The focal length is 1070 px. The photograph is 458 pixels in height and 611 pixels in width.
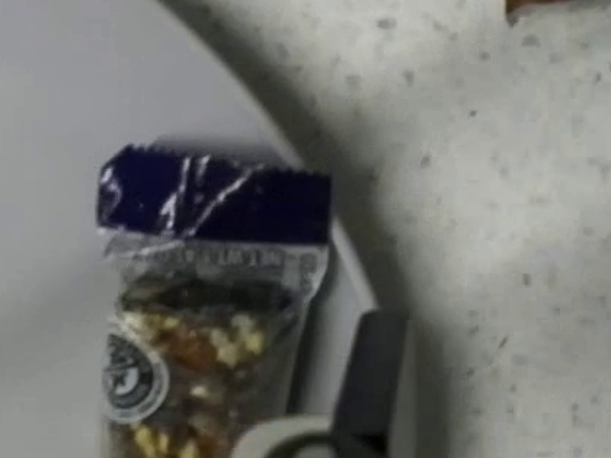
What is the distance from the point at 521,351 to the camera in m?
0.223

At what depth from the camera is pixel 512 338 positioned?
8.76 inches

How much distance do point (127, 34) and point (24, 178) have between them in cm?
3.7

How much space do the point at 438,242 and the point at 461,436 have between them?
46 mm

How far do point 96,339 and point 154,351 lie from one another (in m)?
0.030

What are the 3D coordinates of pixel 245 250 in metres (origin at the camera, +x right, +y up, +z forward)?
(-0.011, -0.004, 0.210)

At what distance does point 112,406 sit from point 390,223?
0.209ft

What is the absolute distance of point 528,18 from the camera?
201mm

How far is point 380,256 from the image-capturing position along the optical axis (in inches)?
8.68

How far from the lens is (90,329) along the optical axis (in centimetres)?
23.1

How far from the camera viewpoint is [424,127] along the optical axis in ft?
0.693

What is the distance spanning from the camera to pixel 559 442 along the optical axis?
9.01 inches

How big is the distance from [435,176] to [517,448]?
65 mm

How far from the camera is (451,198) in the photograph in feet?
0.705

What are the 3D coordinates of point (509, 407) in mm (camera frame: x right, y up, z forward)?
(44, -39, 228)

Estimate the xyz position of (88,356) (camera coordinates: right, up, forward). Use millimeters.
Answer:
(-44, -27, 233)

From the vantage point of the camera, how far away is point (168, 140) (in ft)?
0.703

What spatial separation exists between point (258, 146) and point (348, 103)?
0.019 metres
